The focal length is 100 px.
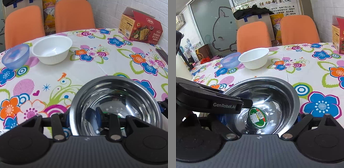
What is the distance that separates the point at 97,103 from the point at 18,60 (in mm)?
228

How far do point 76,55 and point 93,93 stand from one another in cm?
18.0

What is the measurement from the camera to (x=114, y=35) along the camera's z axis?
1.358ft

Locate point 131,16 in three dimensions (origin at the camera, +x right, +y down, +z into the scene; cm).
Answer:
(24.6, -36.6, 37.5)

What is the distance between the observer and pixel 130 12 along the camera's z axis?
0.360 meters

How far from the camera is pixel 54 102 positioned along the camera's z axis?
7.48 inches

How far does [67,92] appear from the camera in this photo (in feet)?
0.677

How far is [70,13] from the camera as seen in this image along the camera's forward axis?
67.2cm

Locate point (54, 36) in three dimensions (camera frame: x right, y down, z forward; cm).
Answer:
(-9.8, -15.2, 27.3)

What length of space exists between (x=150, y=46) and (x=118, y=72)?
355mm

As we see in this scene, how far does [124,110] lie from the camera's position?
0.159 metres

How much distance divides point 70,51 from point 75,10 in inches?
26.14

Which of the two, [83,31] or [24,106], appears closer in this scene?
[24,106]

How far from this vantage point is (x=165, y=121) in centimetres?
16.4

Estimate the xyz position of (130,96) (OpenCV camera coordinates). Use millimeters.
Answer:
(83, 22, 157)

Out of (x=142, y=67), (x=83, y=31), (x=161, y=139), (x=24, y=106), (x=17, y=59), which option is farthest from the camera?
(x=83, y=31)

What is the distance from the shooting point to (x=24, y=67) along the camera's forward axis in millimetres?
248

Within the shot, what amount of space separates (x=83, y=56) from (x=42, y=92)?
162mm

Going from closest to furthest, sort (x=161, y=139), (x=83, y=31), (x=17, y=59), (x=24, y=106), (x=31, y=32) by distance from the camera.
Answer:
(x=161, y=139), (x=24, y=106), (x=17, y=59), (x=83, y=31), (x=31, y=32)

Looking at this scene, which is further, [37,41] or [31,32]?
[31,32]

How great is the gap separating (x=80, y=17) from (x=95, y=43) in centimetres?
59.5

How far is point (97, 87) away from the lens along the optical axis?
0.149 metres
